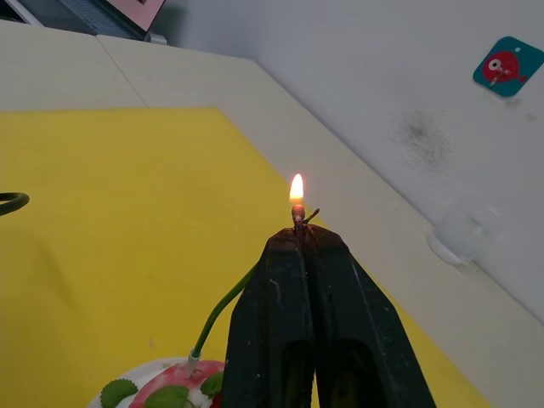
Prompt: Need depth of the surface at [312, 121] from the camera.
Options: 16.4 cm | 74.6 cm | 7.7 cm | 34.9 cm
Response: 74.6 cm

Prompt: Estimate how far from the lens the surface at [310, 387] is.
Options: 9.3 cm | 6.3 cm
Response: 6.3 cm

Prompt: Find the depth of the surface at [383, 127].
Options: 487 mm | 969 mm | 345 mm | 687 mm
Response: 687 mm

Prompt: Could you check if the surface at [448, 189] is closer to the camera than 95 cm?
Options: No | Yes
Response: Yes

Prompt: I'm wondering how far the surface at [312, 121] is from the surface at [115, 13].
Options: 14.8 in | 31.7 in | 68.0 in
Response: 31.7 in

